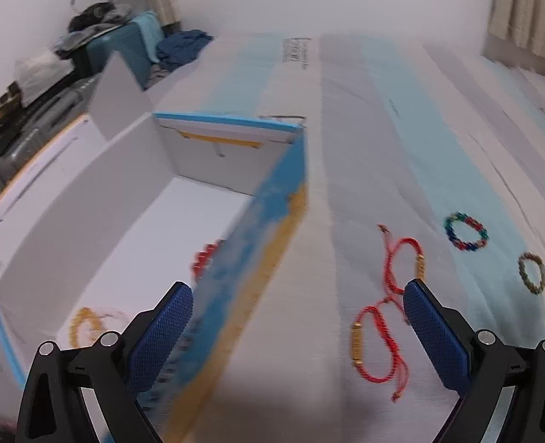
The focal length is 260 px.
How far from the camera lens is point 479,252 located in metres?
0.257

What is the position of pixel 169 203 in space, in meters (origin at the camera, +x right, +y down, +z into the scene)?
(-0.152, -0.025, 0.363)

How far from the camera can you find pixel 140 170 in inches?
13.18

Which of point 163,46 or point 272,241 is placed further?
point 163,46

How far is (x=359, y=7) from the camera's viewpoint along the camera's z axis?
0.763 m

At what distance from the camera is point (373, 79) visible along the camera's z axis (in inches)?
24.24

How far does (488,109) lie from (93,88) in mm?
1173

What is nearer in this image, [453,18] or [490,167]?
[490,167]

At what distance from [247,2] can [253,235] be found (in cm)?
109.7

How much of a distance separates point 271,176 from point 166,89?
0.704 m

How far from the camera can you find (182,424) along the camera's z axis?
0.165 meters

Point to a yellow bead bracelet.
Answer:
(79, 320)

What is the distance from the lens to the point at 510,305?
0.204 metres

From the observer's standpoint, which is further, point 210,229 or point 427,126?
point 427,126

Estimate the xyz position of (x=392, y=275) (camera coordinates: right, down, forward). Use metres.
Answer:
(0.126, 0.058, 0.253)

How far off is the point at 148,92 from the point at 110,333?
85.8 cm

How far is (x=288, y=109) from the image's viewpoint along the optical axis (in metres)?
0.527

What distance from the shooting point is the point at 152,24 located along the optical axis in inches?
28.69

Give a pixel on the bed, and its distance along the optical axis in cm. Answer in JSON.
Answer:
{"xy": [385, 104], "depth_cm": 52.2}

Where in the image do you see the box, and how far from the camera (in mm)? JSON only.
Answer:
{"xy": [257, 232], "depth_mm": 208}
